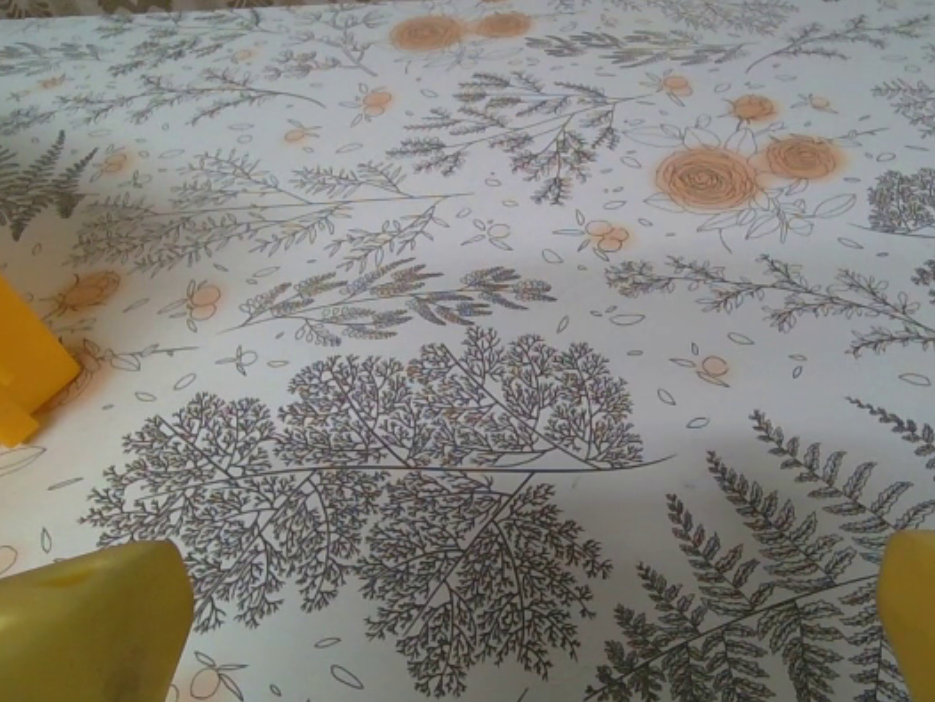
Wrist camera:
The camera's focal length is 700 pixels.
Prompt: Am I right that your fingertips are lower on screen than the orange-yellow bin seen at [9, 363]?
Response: yes

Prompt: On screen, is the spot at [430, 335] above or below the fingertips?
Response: above

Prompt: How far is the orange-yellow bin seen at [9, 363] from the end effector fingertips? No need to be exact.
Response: 18 centimetres

